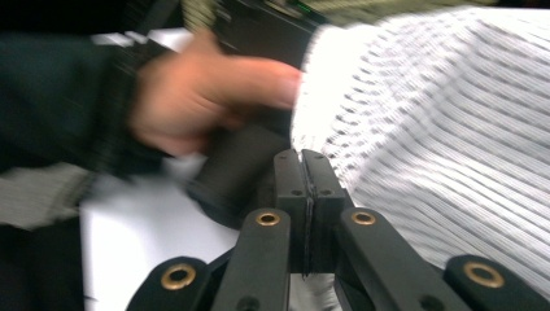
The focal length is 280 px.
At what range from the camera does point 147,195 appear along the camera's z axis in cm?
25.2

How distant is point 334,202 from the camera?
76mm

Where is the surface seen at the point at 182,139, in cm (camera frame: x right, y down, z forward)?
(-5.9, -1.0, 18.1)

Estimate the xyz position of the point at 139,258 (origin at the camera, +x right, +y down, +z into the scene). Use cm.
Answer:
(-10.2, 7.8, 21.3)

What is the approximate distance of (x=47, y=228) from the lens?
31.1 centimetres

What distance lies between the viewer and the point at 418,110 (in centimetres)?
13.3

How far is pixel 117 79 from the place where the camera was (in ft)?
0.582

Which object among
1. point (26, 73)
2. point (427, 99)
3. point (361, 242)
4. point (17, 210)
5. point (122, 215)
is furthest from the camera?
point (17, 210)

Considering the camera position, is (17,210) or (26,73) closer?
(26,73)

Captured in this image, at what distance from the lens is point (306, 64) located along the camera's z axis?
0.490ft

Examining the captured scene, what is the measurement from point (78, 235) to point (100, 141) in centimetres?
17.5

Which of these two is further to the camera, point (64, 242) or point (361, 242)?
point (64, 242)

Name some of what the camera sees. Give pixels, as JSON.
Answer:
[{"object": "mesh bag", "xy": [440, 122]}]

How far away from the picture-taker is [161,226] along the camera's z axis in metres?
0.232

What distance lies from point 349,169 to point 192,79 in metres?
0.096

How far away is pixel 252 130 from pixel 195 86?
40mm

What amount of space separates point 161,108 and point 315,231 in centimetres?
12.8

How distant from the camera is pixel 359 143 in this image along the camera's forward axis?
0.434 feet
